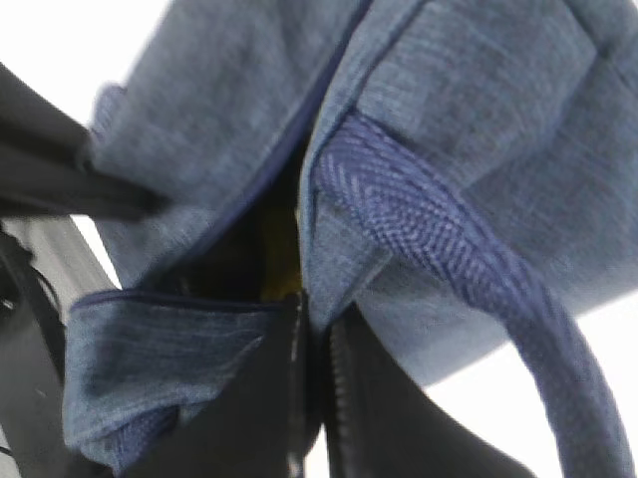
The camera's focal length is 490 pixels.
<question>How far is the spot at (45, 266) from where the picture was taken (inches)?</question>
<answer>Somewhere near 20 inches.</answer>
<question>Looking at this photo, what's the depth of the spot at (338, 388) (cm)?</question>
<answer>Looks like 8 centimetres.</answer>
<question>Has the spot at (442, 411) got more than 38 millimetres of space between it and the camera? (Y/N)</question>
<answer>Y.</answer>
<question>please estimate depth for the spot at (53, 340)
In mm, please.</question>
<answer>It's 424 millimetres away.</answer>
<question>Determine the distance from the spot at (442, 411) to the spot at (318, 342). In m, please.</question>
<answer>Straight line: 0.04 metres.</answer>
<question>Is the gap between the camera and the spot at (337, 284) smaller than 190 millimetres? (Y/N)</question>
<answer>Y.</answer>
